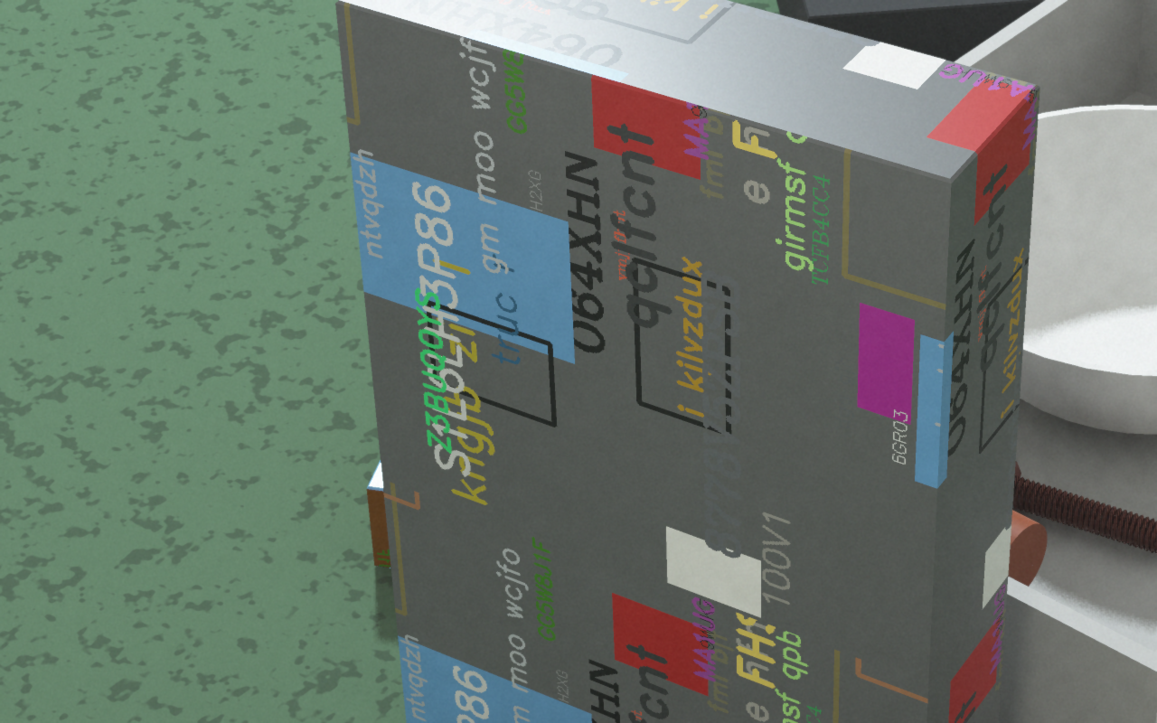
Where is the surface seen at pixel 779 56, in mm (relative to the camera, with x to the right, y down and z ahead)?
(53, -81, 786)

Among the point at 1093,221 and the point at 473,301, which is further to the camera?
the point at 1093,221

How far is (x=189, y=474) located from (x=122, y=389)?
2.48 inches

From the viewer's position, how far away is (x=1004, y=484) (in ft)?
2.764

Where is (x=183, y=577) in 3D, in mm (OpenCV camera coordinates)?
(-141, 77, 1065)

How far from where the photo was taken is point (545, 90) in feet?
2.602

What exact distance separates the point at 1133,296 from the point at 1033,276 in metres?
0.040

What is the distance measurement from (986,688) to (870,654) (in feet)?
0.193

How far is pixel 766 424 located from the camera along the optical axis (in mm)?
816

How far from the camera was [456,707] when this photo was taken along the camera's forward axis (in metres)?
0.962

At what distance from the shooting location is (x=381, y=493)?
1043 millimetres

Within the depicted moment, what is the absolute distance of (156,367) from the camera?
1.166 meters

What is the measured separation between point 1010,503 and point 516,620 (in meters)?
0.163

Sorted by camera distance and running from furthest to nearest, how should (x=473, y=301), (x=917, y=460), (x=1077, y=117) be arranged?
(x=1077, y=117) → (x=473, y=301) → (x=917, y=460)

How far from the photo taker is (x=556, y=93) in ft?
2.597

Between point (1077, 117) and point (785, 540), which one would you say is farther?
point (1077, 117)

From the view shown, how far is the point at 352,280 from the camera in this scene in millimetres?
1208

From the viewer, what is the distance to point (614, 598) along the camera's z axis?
0.890m

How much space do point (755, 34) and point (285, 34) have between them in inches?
23.78

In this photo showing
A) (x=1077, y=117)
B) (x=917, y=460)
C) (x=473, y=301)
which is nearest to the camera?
(x=917, y=460)

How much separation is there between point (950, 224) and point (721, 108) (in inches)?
2.67

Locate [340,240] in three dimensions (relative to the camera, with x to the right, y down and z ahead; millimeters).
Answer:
(-99, -50, 1231)
